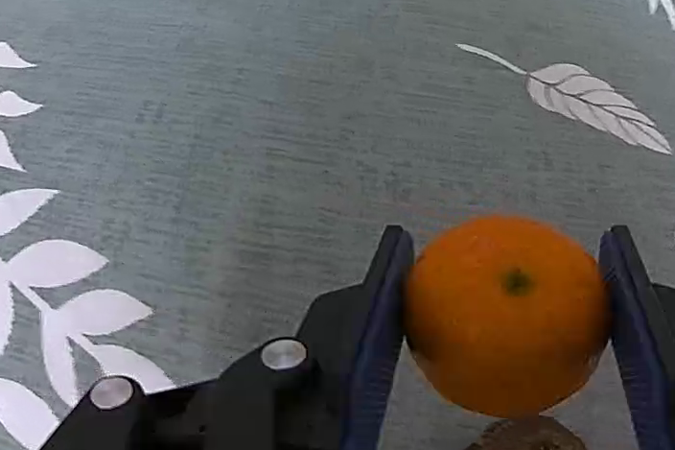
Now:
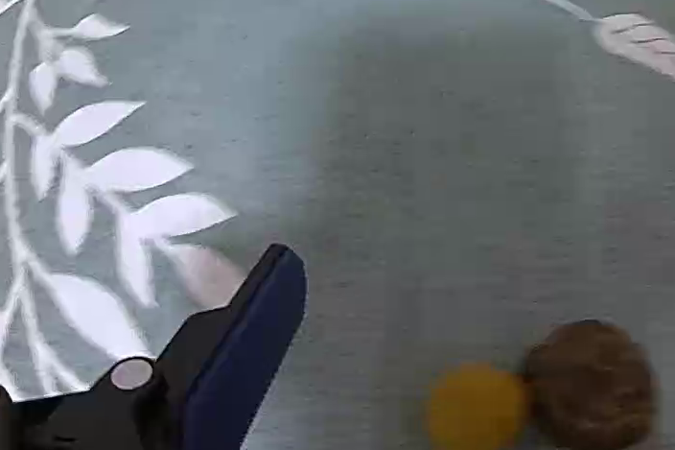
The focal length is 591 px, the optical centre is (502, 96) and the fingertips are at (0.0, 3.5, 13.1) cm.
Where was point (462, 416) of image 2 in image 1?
out of view
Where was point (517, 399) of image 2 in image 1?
out of view
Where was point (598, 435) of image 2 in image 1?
out of view
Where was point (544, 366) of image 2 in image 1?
out of view
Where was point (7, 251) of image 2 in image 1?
out of view
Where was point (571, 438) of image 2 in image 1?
out of view
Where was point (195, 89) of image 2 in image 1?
[112, 175]
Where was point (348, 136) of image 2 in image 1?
[270, 222]
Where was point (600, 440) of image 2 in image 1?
out of view
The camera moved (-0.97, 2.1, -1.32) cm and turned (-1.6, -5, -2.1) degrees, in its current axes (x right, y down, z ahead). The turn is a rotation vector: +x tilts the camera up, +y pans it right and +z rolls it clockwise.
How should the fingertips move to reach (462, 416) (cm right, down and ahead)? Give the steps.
In image 1: out of view, so can't triangulate
Depth by eye ~ 13.7 cm
Right of the camera ~ -1.0 cm
Down from the camera ~ 8.3 cm
From the fingertips = (right, down, depth) - fingertips = (-1.0, 8.3, 13.7) - (0.0, 3.5, 13.1) = (-1.0, 4.8, 0.6) cm
Would closing now pinch that exact spot? no
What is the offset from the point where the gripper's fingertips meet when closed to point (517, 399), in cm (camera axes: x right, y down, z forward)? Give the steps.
In image 1: out of view, so can't triangulate
Depth by eye ~ 14.4 cm
Right of the camera ~ 0.4 cm
Down from the camera ~ 8.2 cm
From the fingertips = (right, down, depth) - fingertips = (0.4, 8.2, 14.4) - (0.0, 3.5, 13.1) = (0.4, 4.7, 1.3) cm
Would closing now pinch that exact spot? no
